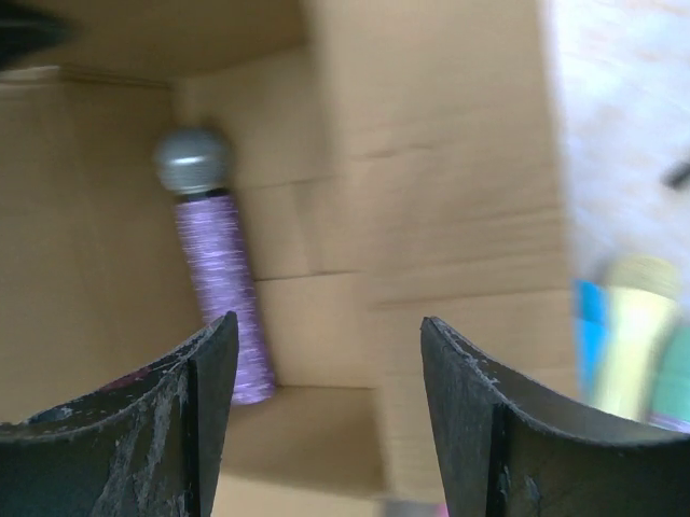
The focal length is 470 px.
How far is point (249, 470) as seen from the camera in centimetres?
31.8

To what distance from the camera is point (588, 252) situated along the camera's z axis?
0.374 metres

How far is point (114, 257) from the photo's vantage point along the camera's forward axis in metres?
0.336

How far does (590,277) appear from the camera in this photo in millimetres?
366

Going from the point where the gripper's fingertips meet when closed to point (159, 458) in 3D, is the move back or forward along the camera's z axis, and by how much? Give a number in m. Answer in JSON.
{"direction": "back", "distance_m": 0.068}

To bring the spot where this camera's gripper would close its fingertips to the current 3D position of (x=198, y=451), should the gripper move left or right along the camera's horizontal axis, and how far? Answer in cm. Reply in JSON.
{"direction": "left", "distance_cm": 2.8}

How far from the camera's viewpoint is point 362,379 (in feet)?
1.324

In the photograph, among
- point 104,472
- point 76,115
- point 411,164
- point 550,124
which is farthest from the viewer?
point 76,115

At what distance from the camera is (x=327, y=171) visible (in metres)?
0.367

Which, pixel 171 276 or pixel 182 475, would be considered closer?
pixel 182 475

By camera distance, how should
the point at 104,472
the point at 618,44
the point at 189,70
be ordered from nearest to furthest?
the point at 104,472 → the point at 189,70 → the point at 618,44

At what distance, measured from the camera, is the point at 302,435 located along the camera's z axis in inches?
13.69

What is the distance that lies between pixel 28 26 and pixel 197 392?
218 mm

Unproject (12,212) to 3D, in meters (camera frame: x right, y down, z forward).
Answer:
(-0.206, -0.028, 0.284)

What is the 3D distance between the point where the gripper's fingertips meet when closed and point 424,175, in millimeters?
100

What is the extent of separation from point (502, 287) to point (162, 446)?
0.557 feet

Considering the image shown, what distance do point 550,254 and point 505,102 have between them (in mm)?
69

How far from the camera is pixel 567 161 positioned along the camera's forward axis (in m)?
0.410

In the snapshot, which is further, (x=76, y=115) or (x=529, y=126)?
(x=76, y=115)

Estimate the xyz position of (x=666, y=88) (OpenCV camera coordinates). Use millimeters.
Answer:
(277, -146, 399)

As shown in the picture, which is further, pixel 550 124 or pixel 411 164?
pixel 411 164

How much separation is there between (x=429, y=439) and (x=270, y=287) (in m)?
0.210

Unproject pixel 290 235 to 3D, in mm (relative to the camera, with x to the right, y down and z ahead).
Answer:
(-46, -19, 390)

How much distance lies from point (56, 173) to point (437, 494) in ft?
1.008

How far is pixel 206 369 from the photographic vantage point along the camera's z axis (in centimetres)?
10.8

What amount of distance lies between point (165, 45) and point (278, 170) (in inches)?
4.76

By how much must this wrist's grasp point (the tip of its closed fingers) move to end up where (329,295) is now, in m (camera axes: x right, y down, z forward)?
(-0.008, 0.009, 0.240)
